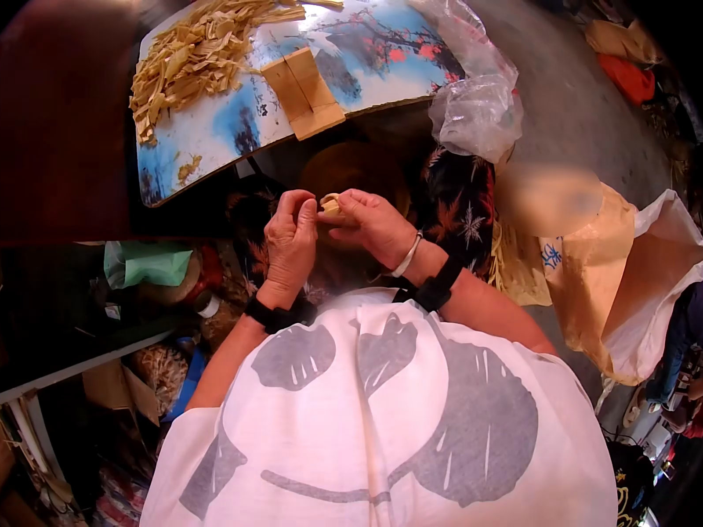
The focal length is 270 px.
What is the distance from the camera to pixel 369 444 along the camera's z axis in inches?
5.27

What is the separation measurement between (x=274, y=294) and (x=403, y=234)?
170 millimetres

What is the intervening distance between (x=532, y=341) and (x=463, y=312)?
0.10m

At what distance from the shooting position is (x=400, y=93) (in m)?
0.34

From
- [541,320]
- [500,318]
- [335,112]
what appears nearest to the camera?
[500,318]

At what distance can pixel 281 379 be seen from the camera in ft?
0.62

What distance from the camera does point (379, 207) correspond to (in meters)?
0.33

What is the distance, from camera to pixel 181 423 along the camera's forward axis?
0.20 metres

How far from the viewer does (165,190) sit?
369 millimetres

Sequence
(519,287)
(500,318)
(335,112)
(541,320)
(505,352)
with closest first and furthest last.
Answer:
(505,352), (500,318), (335,112), (519,287), (541,320)

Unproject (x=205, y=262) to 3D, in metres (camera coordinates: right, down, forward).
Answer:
(-0.481, -0.012, 0.805)

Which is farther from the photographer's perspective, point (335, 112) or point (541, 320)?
point (541, 320)

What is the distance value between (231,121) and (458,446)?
47.5 cm

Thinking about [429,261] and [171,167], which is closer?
[429,261]

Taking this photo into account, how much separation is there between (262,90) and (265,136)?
0.09 meters

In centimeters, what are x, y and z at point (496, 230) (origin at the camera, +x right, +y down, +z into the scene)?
(40.3, -9.6, 66.9)

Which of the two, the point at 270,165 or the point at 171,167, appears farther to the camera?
the point at 270,165

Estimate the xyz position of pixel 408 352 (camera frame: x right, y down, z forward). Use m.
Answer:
(0.048, 0.073, 0.213)

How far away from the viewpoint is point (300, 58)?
0.29 m

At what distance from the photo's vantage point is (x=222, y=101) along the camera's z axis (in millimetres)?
358

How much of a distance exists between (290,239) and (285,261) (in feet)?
0.09

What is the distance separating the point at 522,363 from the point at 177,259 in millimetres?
795

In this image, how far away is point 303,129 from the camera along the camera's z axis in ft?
1.11
